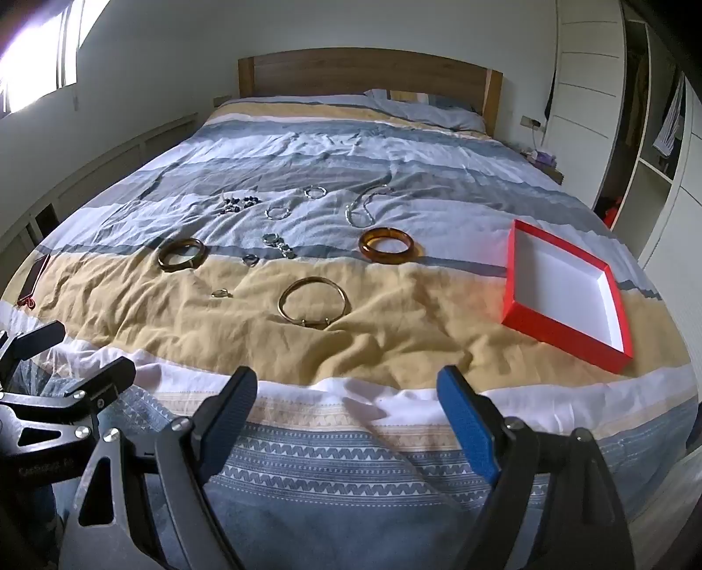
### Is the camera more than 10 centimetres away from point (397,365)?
yes

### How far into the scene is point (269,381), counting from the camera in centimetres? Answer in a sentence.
That's 21.4 centimetres.

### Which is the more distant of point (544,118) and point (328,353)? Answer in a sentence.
Point (544,118) is deeper.

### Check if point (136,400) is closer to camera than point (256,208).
yes

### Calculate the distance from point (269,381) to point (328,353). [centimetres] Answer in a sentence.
I get 5.8 centimetres.

